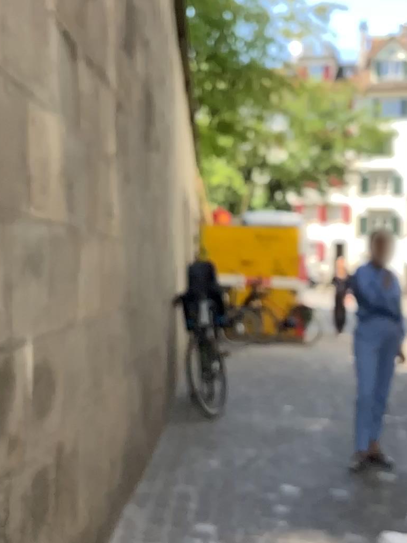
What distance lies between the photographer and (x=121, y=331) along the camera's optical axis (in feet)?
13.8

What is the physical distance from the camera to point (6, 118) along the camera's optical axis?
222cm

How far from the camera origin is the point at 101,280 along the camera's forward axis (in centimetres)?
368

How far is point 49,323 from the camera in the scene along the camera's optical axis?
2.71 meters

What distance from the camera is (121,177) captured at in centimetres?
433

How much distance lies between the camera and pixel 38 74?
101 inches

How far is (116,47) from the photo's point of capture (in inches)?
165

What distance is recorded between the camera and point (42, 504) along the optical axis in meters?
2.62

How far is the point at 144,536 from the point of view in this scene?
12.8 feet

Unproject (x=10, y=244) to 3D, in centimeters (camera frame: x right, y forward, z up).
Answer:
(-51, 226, 7)
